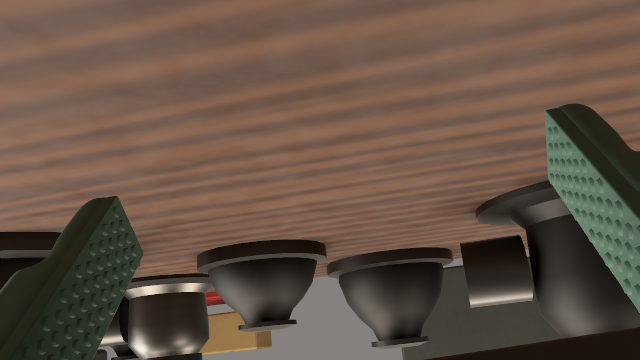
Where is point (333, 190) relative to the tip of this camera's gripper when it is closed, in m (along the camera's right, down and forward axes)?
(0.013, 0.010, 0.506)

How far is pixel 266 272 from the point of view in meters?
0.920

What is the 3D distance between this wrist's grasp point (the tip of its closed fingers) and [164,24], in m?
0.188

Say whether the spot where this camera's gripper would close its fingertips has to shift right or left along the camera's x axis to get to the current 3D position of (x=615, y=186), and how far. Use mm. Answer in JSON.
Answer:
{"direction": "right", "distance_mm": 52}

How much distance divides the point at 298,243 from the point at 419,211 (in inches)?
8.40

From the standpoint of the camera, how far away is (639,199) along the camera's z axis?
0.102 meters

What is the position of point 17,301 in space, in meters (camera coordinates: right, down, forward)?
(-0.061, 0.025, 0.118)

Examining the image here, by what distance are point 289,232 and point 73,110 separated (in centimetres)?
51.1

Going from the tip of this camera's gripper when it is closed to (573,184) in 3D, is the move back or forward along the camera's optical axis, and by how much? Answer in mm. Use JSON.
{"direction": "back", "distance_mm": 26}

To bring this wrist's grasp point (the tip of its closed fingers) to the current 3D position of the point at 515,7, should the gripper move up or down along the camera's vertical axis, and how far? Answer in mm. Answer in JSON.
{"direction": "up", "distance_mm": 97}

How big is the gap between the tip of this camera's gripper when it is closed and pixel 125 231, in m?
0.056

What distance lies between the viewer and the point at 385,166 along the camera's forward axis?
0.589 meters

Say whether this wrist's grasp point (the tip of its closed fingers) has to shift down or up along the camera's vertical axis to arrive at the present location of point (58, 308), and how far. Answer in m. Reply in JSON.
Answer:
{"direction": "down", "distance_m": 0.025}

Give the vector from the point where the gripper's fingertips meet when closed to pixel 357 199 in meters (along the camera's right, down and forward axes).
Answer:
(0.043, 0.022, 0.560)

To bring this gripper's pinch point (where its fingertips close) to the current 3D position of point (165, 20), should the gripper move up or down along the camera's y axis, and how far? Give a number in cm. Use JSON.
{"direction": "up", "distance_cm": 8.3}

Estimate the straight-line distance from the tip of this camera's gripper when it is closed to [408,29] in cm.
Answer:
20.4

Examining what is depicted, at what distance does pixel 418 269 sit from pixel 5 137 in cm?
88.6

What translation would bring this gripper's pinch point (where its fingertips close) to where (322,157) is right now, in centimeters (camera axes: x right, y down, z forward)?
(0.0, -2.3, 38.7)

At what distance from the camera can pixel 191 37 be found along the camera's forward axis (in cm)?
31.5

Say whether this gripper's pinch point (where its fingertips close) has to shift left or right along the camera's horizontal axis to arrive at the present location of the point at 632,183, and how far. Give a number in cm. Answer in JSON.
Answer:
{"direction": "right", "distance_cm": 5.4}
